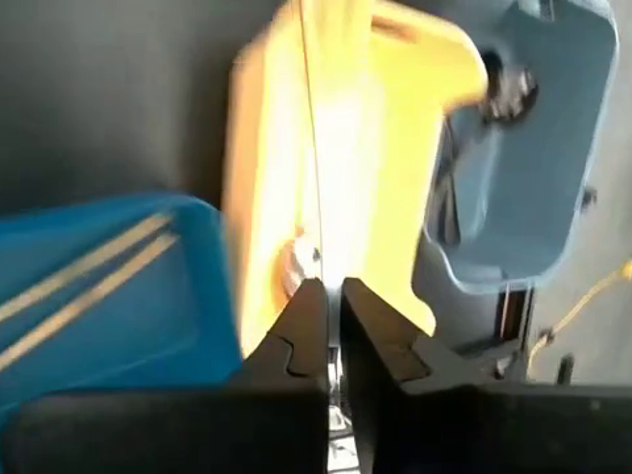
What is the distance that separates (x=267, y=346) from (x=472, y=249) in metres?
0.34

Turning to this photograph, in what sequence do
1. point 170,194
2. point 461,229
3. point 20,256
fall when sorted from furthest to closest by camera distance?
point 461,229, point 170,194, point 20,256

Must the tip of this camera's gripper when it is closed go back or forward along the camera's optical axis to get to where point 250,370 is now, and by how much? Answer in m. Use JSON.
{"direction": "back", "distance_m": 0.046}

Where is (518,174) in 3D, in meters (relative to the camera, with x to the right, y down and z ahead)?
(0.177, -0.055, 0.385)

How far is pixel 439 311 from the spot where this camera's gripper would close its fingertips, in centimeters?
32.7

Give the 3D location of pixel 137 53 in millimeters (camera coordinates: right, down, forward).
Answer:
(-98, -101, 228)

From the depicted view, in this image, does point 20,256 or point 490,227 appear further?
point 490,227

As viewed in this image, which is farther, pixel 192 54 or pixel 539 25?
pixel 539 25

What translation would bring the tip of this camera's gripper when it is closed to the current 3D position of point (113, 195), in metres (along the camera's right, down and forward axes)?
(-0.121, -0.042, 0.130)

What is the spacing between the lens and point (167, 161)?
0.25 m

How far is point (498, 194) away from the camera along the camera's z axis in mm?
398

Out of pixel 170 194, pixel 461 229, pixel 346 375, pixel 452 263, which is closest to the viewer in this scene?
pixel 346 375

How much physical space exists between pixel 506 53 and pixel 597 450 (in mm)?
387

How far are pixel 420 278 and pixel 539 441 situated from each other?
35.0 centimetres

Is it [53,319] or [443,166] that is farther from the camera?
[443,166]

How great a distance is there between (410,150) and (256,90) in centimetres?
12.1

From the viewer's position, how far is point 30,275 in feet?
0.74

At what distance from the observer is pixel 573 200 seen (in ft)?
1.16

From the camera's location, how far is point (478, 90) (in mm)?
265

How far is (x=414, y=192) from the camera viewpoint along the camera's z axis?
292mm

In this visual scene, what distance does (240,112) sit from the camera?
238 millimetres

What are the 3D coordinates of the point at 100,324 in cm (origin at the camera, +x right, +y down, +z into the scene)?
(-13.0, 5.3, 25.1)

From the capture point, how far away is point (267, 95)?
20.0cm

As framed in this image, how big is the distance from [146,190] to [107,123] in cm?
4.3

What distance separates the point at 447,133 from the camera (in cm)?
35.8

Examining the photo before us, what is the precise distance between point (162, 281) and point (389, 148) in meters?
0.17

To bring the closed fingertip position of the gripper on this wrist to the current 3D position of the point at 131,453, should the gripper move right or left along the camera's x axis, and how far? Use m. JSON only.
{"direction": "left", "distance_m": 0.020}
